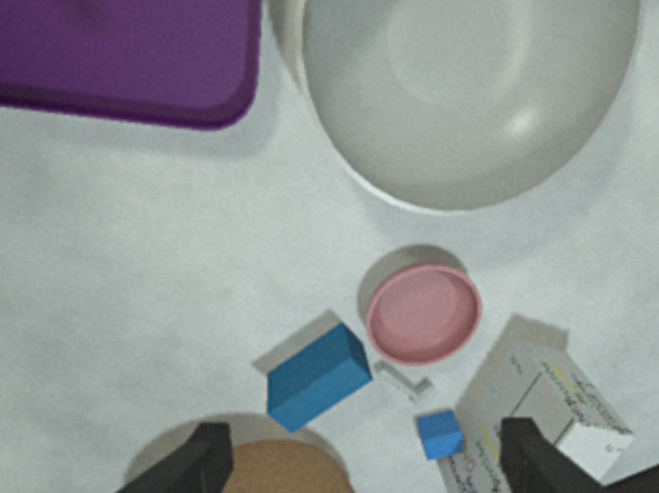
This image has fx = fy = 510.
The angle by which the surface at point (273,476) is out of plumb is 9°.
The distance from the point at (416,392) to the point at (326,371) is 0.093 metres.
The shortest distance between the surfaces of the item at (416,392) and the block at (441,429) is 0.021 metres.
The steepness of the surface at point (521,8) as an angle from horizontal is 7°.
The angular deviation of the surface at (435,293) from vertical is 90°.
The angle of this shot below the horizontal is 64°.
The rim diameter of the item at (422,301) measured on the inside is 0.072 metres.
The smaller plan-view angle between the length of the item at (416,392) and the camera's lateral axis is 45°.
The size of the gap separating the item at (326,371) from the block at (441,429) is 0.089 metres.
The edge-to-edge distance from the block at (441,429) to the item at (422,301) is 0.067 metres.
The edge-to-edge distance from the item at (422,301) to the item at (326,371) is 0.008 metres.
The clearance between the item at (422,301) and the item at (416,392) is 0.015 metres.
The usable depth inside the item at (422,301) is 0.017 metres.
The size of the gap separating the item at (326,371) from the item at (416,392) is 0.022 metres.
